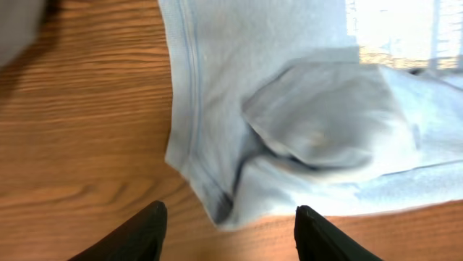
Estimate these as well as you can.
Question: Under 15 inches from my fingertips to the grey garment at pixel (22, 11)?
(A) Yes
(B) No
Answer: (A)

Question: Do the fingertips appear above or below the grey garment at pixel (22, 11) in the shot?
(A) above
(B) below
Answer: (B)

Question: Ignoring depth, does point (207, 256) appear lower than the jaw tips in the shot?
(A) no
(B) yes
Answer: (B)

